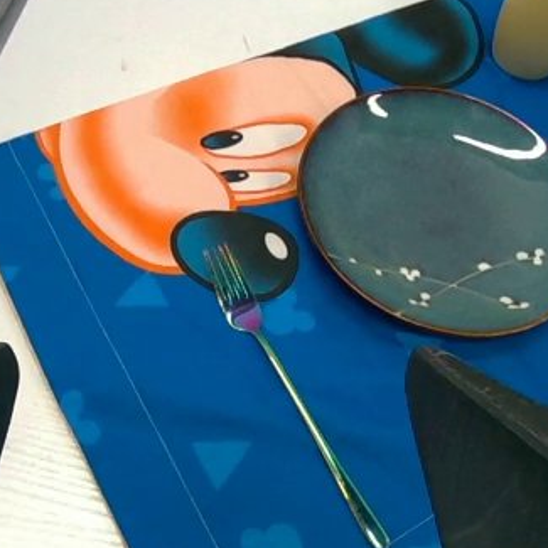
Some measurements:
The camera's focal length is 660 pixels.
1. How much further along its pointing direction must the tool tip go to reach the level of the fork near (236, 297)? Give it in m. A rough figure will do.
It's 0.19 m.
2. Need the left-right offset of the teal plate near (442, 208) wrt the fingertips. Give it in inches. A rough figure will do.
6 in to the right, roughly.
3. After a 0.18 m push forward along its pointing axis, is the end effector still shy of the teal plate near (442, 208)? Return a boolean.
True
